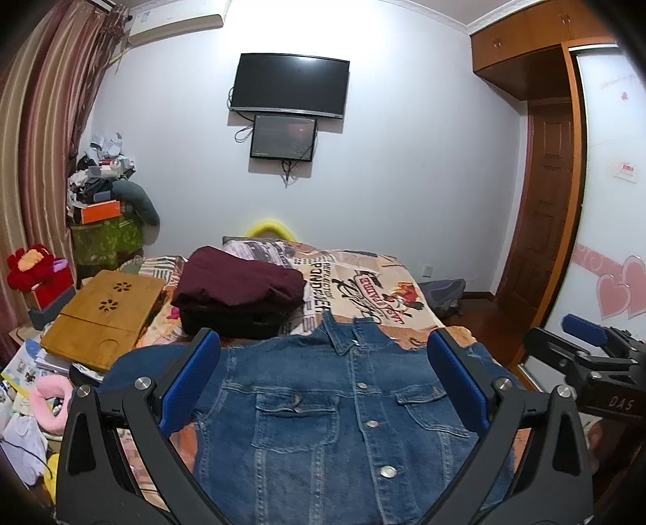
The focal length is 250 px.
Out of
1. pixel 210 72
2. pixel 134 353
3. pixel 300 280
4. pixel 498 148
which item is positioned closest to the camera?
pixel 134 353

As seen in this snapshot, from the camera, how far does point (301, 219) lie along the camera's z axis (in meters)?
1.658

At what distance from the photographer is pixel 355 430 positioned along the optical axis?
0.281m

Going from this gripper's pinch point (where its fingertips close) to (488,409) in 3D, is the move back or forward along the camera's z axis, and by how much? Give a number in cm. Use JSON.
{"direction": "back", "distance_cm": 7.3}

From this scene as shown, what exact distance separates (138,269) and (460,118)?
7.636 feet

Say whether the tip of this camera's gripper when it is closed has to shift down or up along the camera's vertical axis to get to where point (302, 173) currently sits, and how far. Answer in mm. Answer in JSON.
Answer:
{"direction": "up", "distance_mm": 605}

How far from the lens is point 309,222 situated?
1.669 meters

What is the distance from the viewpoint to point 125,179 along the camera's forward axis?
3.908 ft

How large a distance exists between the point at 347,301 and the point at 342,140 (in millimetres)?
1198

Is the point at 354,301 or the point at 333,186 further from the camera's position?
the point at 333,186

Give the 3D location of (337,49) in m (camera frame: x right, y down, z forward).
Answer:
(0.098, -1.450, 1.239)

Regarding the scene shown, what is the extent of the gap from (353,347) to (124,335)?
2.025 ft

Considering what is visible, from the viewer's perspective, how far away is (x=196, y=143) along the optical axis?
137.3cm

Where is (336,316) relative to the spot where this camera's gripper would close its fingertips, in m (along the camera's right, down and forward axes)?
(0.033, 0.104, 0.475)

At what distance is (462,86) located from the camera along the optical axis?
139.5 centimetres

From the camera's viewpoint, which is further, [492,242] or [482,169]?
[492,242]

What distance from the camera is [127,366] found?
33.1 centimetres

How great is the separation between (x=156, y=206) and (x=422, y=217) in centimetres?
197.9

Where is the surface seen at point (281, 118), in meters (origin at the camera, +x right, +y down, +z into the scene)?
(-0.257, -0.873, 1.329)

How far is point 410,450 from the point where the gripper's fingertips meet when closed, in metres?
0.232

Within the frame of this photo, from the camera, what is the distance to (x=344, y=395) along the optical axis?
36.6cm

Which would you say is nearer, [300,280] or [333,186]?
[300,280]

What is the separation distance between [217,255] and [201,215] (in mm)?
1108

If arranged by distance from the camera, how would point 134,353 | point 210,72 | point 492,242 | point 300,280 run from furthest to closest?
1. point 492,242
2. point 210,72
3. point 300,280
4. point 134,353

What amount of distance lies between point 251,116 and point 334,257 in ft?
3.728

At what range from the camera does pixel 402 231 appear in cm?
177.4

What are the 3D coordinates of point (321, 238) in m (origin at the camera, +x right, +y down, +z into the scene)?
(-0.016, -0.156, 1.718)
